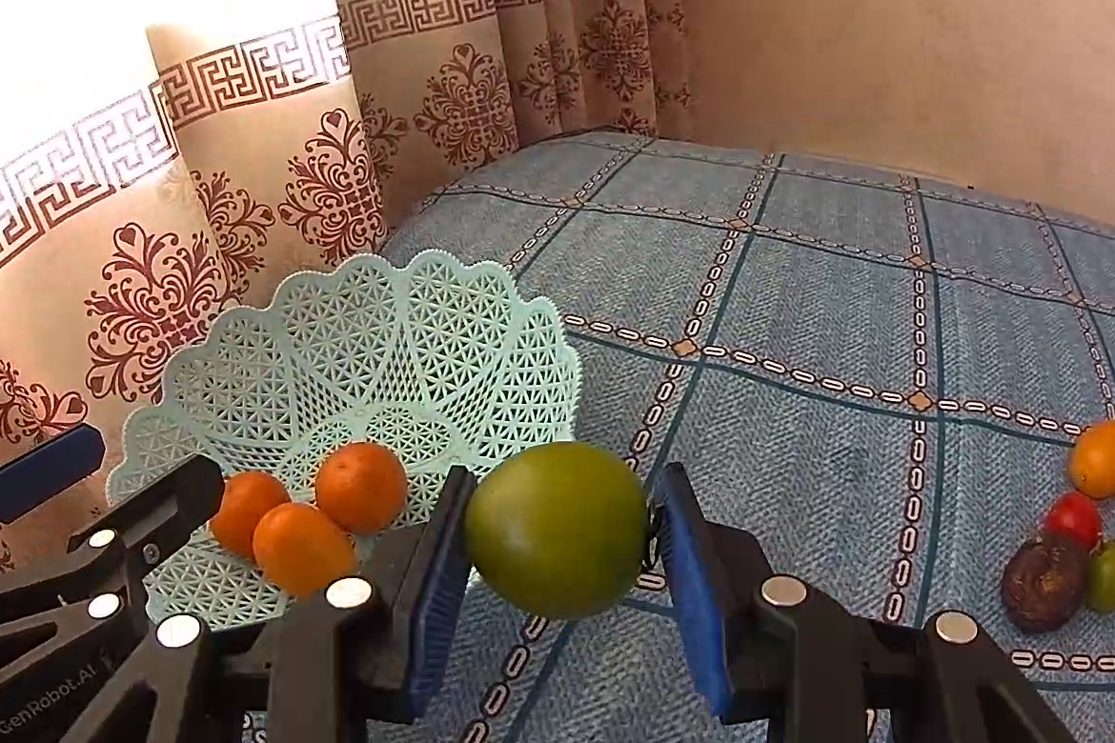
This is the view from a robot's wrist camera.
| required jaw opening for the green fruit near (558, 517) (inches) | 1.3 |
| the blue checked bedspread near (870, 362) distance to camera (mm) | 276 |
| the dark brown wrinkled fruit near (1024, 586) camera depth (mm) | 154 |
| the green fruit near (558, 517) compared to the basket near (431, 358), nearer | green fruit |
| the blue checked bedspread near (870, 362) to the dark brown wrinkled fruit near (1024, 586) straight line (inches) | 5.8 |
